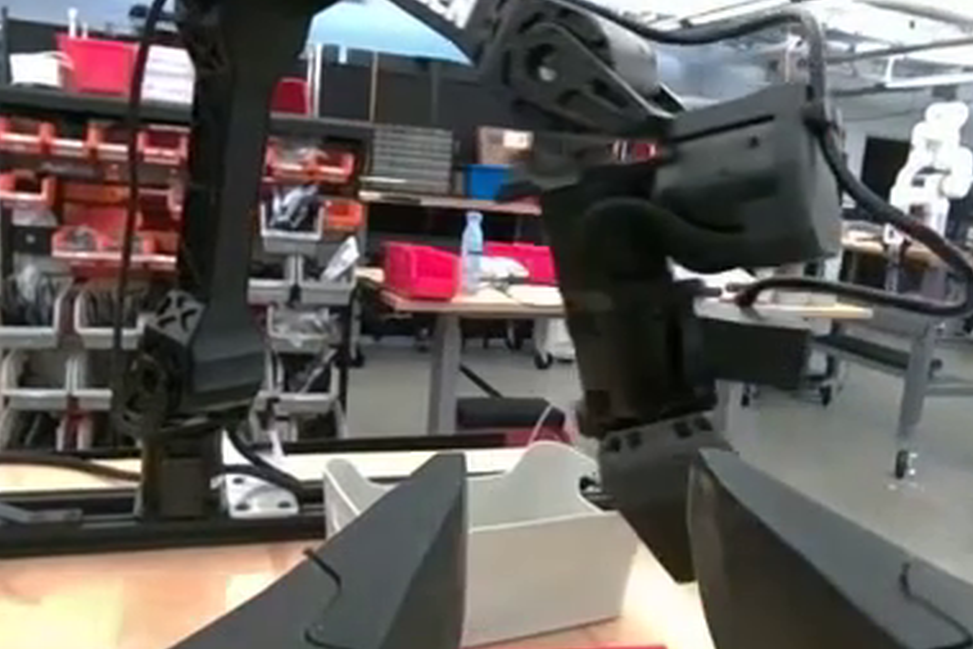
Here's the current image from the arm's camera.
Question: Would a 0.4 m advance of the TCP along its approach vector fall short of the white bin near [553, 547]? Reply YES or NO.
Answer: NO

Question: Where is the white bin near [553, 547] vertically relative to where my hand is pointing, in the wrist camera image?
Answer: down 0.238 m

